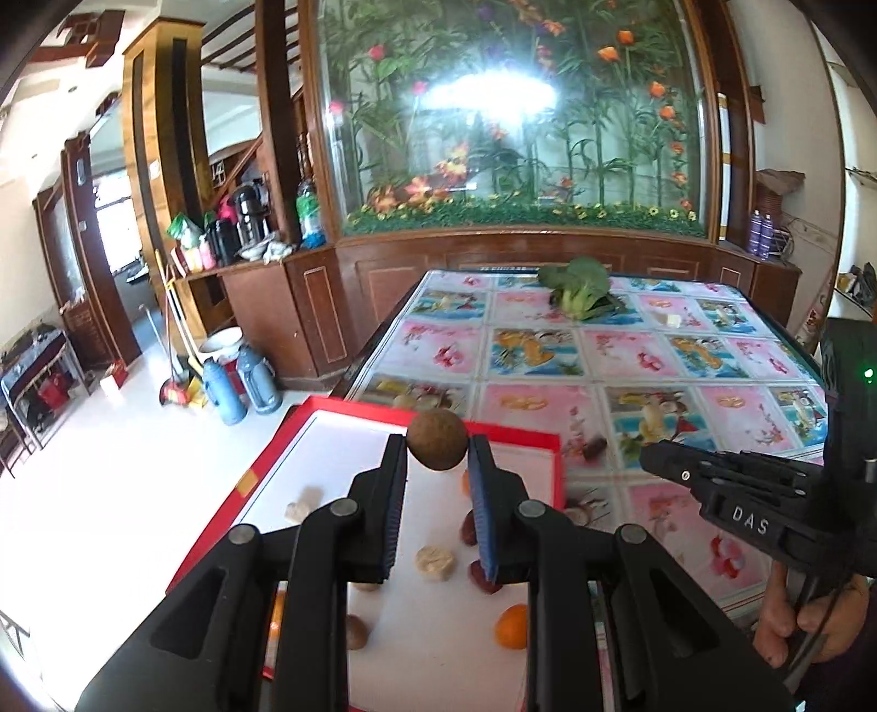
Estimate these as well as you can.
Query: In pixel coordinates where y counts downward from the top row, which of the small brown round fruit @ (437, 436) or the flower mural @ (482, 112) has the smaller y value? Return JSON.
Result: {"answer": "the flower mural"}
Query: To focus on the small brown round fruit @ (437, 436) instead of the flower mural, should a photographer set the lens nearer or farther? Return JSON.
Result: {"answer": "nearer"}
